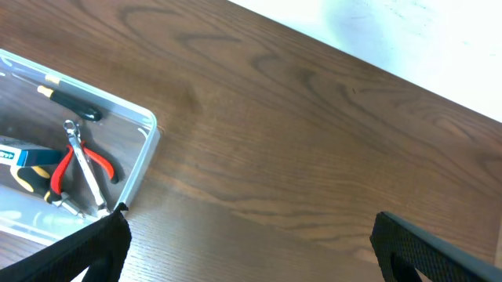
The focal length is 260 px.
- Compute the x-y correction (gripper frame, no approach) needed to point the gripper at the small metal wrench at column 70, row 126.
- 11.1 inches to the left / 2.9 inches down.
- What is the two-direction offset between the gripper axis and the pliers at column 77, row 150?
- 10.2 inches to the left / 3.9 inches down.
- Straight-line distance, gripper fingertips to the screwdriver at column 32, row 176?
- Around 15.7 inches.
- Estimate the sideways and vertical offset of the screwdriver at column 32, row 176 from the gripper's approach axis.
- 12.0 inches to the left / 4.8 inches down.
